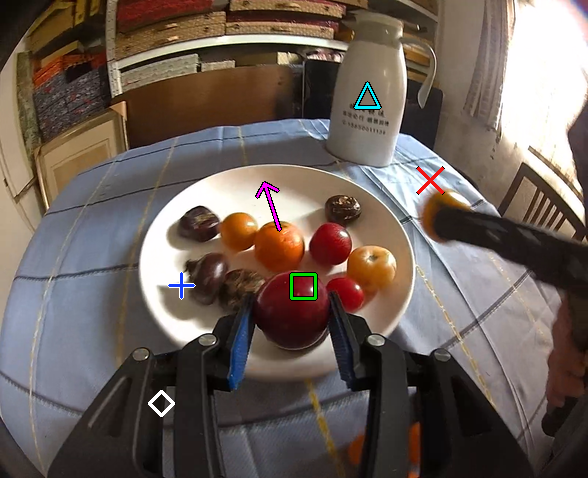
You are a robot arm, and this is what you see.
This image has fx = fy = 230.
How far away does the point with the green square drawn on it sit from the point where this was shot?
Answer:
The point with the green square drawn on it is at a depth of 10.4 cm.
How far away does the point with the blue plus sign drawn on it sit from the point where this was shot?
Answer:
Relative to the camera, the point with the blue plus sign drawn on it sits at a depth of 18.0 cm.
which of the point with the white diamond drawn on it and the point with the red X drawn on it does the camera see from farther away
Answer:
Between the point with the white diamond drawn on it and the point with the red X drawn on it, the object deeper in the scene is the point with the red X drawn on it.
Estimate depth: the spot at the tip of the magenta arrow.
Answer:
The estimated depth of the spot at the tip of the magenta arrow from the camera is 28.9 cm.
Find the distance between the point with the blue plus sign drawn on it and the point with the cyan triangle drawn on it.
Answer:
The distance from the point with the blue plus sign drawn on it to the point with the cyan triangle drawn on it is 37.8 cm.
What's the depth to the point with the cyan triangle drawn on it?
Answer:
The point with the cyan triangle drawn on it sits 30.1 cm from the camera.
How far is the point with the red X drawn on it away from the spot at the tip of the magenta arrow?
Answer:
Measured point to point, the point with the red X drawn on it and the spot at the tip of the magenta arrow are 32.1 cm apart.
